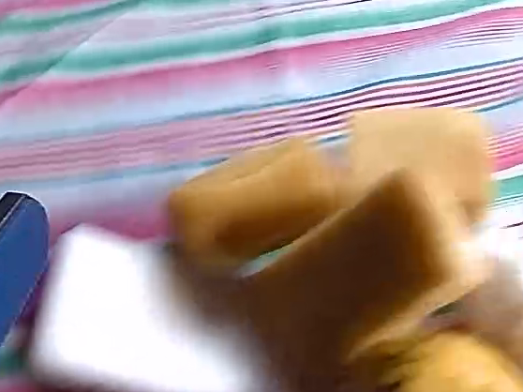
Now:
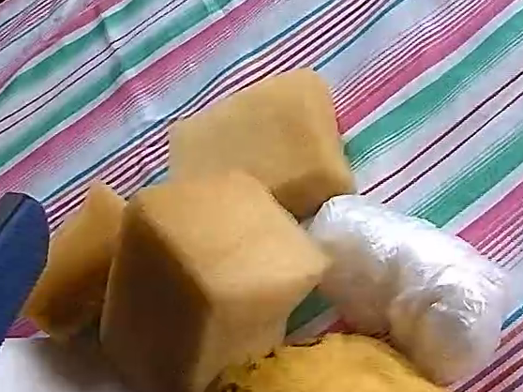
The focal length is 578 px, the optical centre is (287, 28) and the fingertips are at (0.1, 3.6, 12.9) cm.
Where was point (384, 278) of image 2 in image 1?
[518, 304]
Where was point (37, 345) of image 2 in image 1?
[172, 263]
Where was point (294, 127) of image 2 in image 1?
[461, 156]
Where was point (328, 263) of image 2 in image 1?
[482, 278]
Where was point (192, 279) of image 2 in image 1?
[426, 248]
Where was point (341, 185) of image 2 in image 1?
[483, 217]
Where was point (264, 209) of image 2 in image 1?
[449, 216]
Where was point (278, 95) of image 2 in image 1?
[452, 125]
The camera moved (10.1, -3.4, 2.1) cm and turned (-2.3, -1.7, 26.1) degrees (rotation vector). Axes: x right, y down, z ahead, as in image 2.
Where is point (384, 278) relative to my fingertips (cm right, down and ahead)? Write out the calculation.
Same point in image 1: (518, 304)
Lens distortion: too large to triangulate
Depth by eye ≈ 16.9 cm
Right of the camera ≈ 3.1 cm
Down from the camera ≈ 7.9 cm
Offset = (right, down, depth) - fingertips = (3.1, 7.9, 16.9) - (0.1, 3.6, 12.9) = (3.0, 4.3, 4.0) cm
If I closed now, would that point be between the fingertips? no
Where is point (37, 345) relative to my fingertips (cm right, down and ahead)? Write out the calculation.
Same point in image 1: (172, 263)
Lens distortion: too large to triangulate
Depth by eye ≈ 18.6 cm
Right of the camera ≈ -9.8 cm
Down from the camera ≈ 12.4 cm
Offset = (right, down, depth) - fingertips = (-9.8, 12.4, 18.6) - (0.1, 3.6, 12.9) = (-9.9, 8.8, 5.7) cm
If I closed now, would that point be between the fingertips? no
